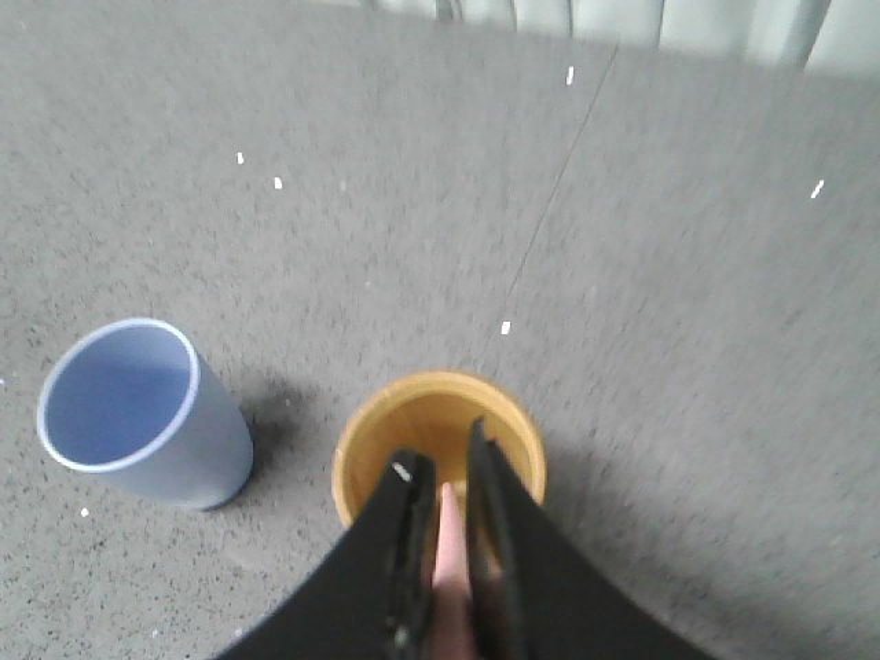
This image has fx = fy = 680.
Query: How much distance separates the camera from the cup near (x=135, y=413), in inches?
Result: Around 14.9 in.
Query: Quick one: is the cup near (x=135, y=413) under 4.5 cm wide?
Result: No.
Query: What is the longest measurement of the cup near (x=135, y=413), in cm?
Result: Around 11.1 cm.
